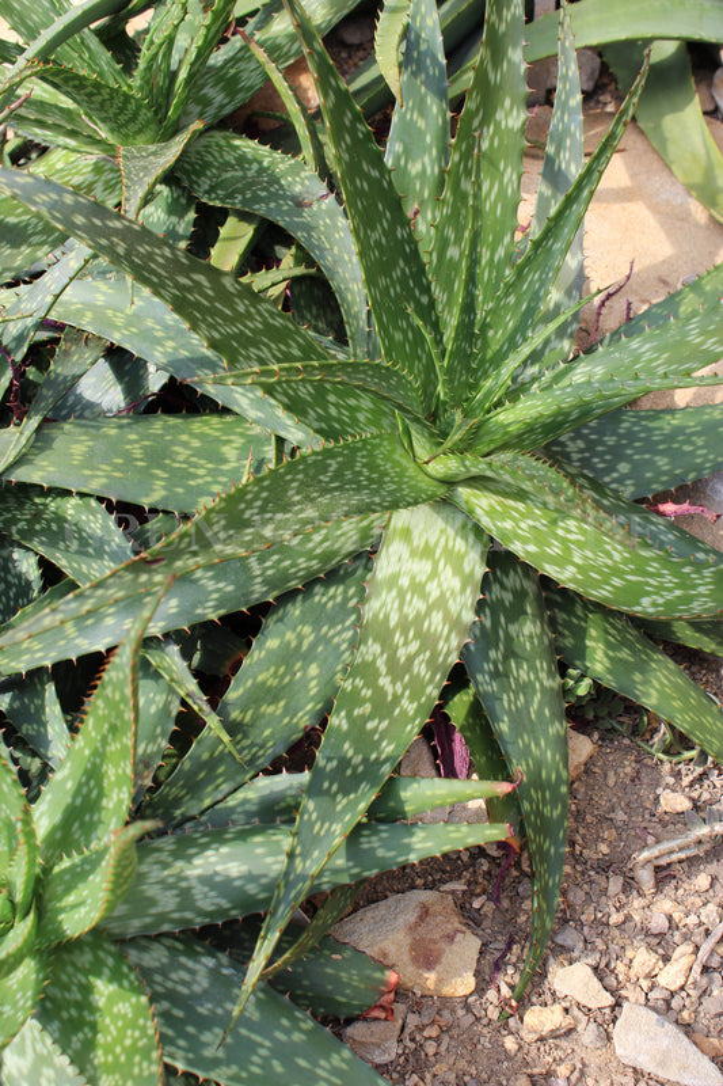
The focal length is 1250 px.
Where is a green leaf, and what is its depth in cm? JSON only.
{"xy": [376, 691], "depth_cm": 73.5}
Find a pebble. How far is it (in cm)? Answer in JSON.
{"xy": [417, 941], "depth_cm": 79.5}
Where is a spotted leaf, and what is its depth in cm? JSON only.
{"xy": [525, 724], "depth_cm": 77.7}
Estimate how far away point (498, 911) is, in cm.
81.6
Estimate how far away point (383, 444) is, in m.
0.744
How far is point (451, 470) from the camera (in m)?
0.749
